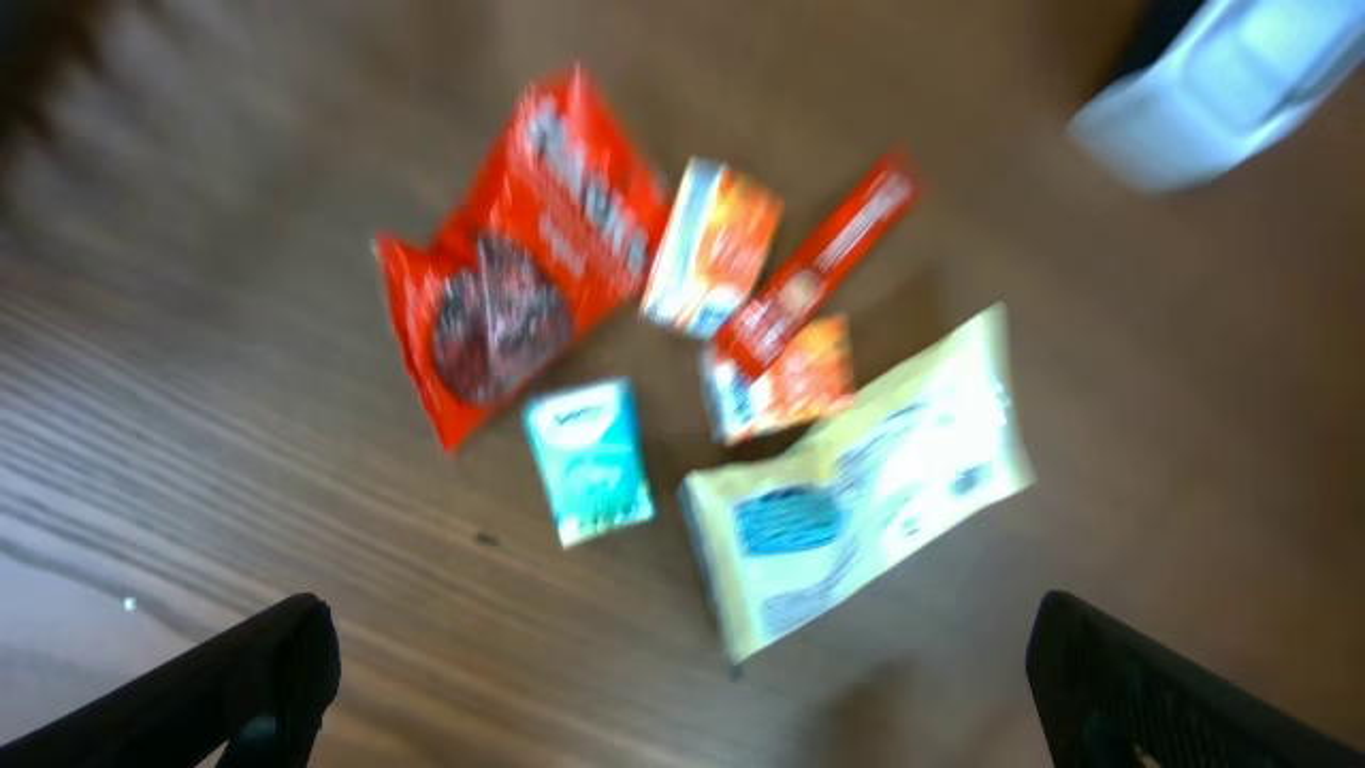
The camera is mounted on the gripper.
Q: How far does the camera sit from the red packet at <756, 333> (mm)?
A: 356 mm
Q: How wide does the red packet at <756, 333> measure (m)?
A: 0.028 m
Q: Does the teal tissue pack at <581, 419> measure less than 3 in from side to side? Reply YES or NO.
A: YES
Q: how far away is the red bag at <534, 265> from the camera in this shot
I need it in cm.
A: 30.3 cm
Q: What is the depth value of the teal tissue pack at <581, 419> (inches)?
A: 13.5 in
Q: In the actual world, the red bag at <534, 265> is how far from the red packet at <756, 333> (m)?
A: 0.118 m
